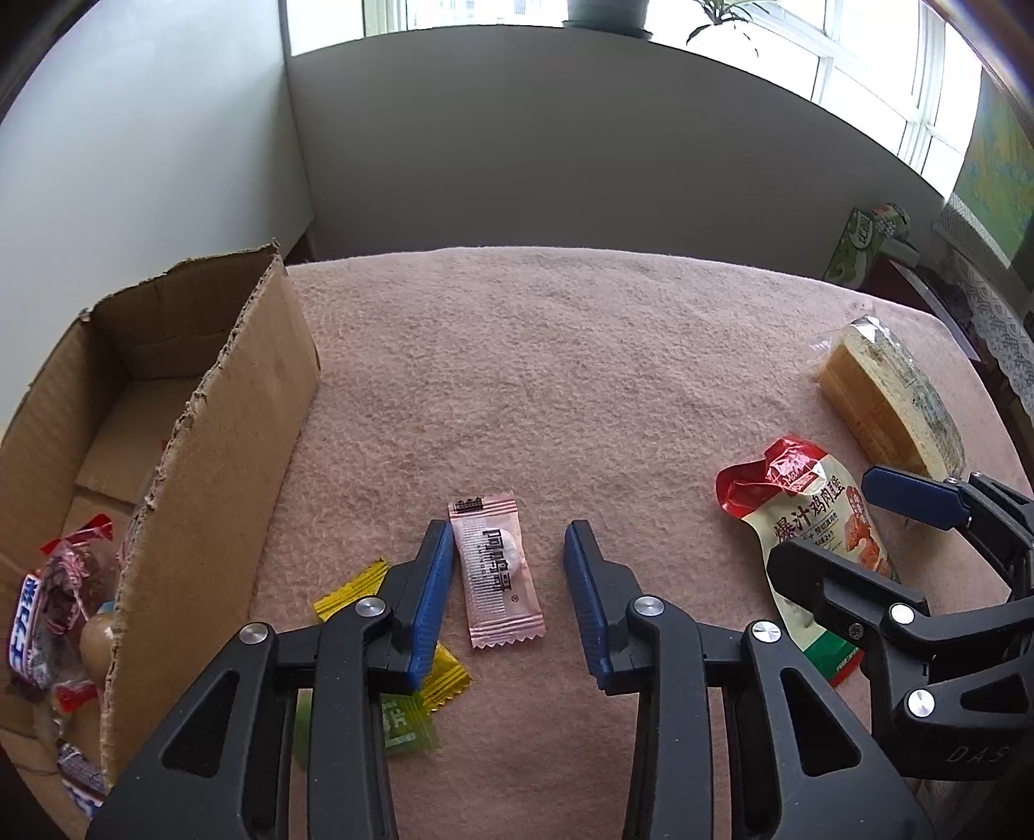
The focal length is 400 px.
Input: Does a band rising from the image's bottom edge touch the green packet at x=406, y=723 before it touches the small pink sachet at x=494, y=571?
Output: yes
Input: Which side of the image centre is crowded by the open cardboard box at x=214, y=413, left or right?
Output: left
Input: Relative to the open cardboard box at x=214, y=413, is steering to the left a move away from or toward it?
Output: toward
